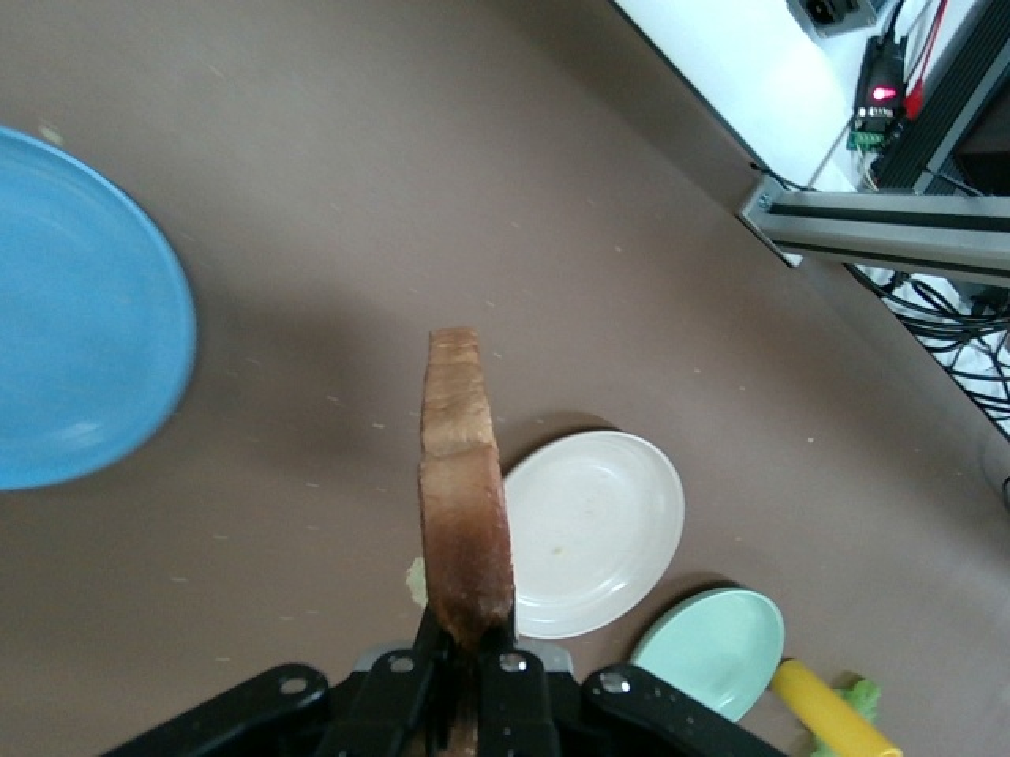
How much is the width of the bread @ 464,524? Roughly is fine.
The width of the bread @ 464,524 is 2 cm.

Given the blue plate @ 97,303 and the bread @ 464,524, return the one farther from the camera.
In this photo, of the blue plate @ 97,303 and the bread @ 464,524, the more distant one is the blue plate.

